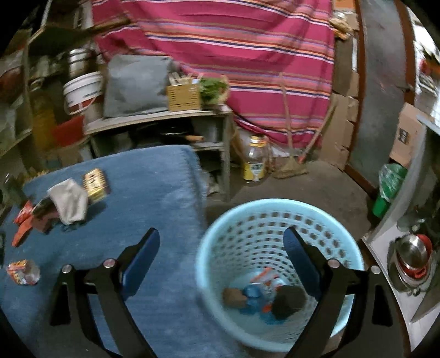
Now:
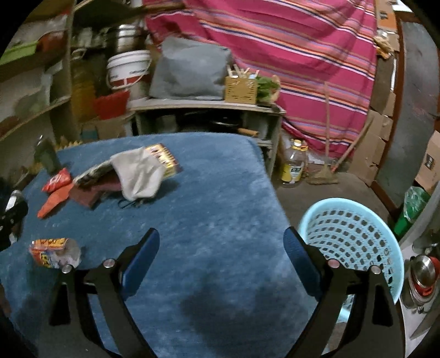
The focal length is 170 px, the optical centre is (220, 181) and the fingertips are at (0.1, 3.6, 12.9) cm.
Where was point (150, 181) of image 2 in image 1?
[78, 207]
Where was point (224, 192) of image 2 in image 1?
[138, 209]
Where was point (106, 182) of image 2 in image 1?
[51, 211]
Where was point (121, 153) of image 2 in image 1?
[56, 185]
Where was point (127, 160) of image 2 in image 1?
[60, 191]
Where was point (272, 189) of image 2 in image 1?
[194, 197]
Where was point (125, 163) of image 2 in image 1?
[59, 193]
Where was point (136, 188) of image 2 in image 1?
[69, 214]
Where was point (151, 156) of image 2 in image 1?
[77, 184]
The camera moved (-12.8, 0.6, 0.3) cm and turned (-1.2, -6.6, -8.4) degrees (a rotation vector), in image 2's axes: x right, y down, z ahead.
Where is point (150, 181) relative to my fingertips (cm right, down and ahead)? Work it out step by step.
Same point in image 1: (78, 207)
Lens distortion: too large to triangulate
Depth ≈ 26.0 cm
Right of the camera ≈ -11.5 cm
Down from the camera ≈ 0.1 cm
From the fingertips = (right, down, depth) - fingertips = (-11.5, 0.1, 26.0) - (0.1, 3.6, 12.9) = (-11.6, -3.5, 13.1) cm
Between the fingers? no
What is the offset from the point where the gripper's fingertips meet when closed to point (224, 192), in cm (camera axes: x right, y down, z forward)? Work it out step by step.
Same point in image 1: (138, 209)
Lens distortion: too large to triangulate
Depth ≈ 29.4 cm
Right of the camera = (x - centre x) × depth / focal length = (224 - 220) × 29.4 / 170 = 0.7 cm
Down from the camera = (y - centre y) × depth / focal length = (192 - 181) × 29.4 / 170 = 1.9 cm
From the fingertips = (right, down, depth) - fingertips = (0.7, 1.9, 29.4) - (0.1, 3.6, 12.9) = (0.6, -1.7, 16.5) cm
Between the fingers? no
